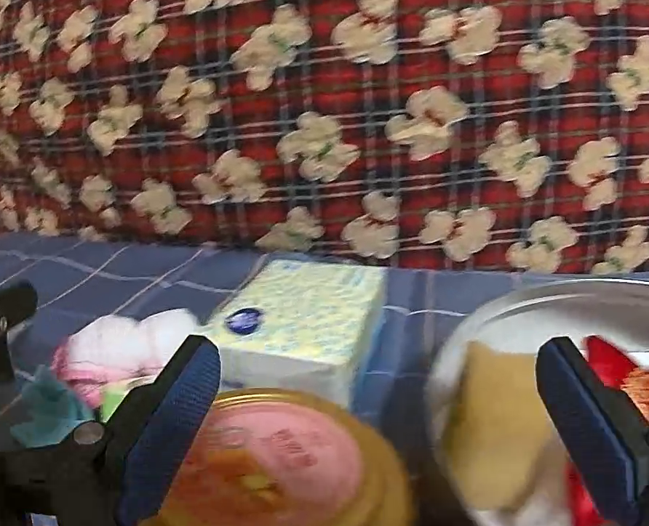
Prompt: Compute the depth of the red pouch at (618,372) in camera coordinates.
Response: Relative to the camera, the red pouch at (618,372) sits at a depth of 15.4 centimeters.

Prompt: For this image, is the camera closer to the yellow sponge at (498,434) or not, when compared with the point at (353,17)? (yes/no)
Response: yes

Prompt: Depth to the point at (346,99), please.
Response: The estimated depth of the point at (346,99) from the camera is 40.9 centimeters.

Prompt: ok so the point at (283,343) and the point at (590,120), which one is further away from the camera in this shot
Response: Of the two, the point at (283,343) and the point at (590,120), the farther is the point at (590,120).

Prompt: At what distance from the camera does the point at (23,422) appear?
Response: The distance from the camera to the point at (23,422) is 22.4 centimeters.

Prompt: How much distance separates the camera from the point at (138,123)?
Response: The estimated depth of the point at (138,123) from the camera is 45.5 centimeters.

